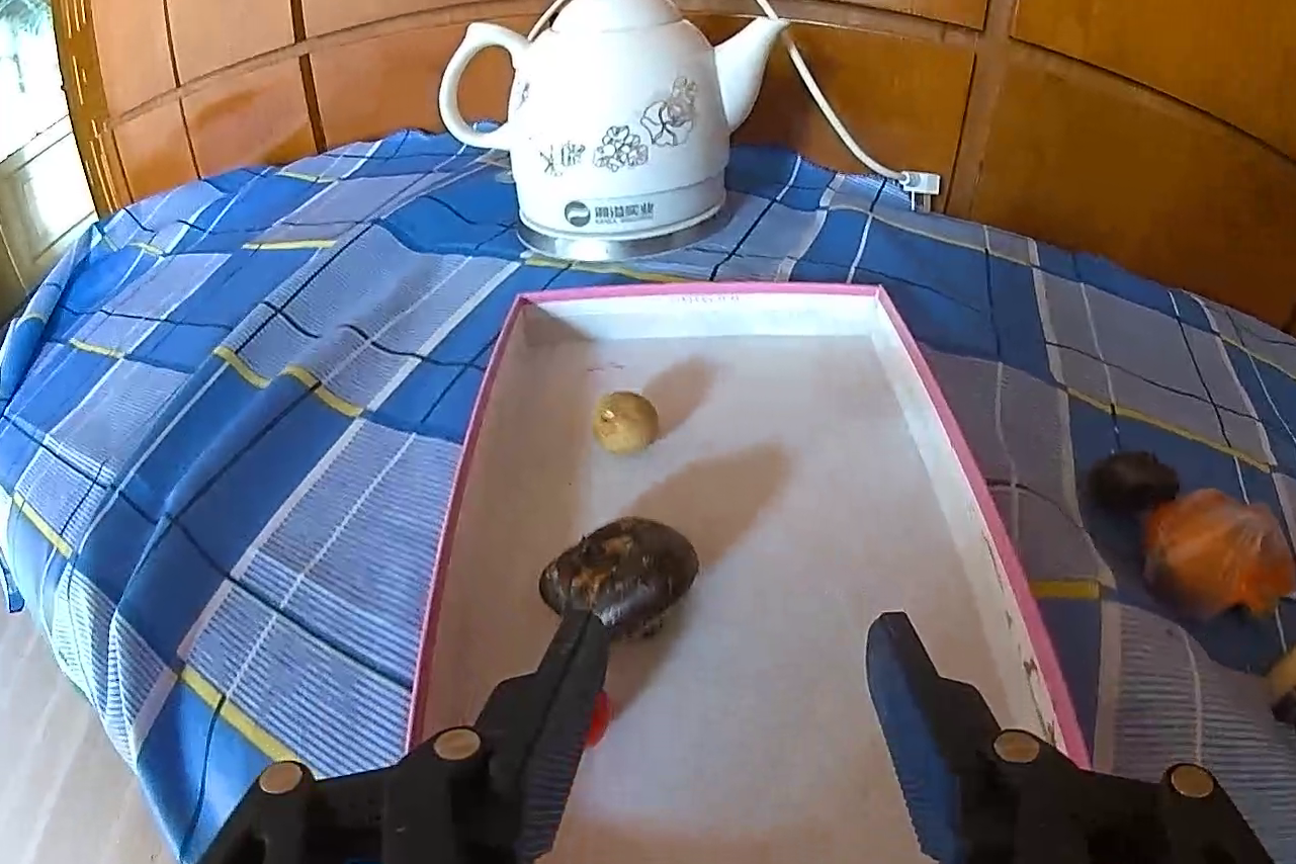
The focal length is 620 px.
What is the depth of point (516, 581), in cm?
21.1
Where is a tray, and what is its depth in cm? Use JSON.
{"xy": [934, 410], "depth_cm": 25.0}
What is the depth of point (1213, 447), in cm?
29.8
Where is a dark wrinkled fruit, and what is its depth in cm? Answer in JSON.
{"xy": [621, 571], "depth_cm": 18.1}
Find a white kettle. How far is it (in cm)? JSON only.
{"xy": [617, 110], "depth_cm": 31.5}
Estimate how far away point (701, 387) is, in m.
0.29
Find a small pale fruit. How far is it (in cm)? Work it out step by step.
Location: (625, 420)
Edge pixels: (592, 422), (659, 422)
Size in pixels = 659 − 592 = 67 px
True size ≈ 2.8 cm
Distance from the camera = focal length × true size ÷ size in pixels = 620 × 2.8 ÷ 67 = 25.9 cm
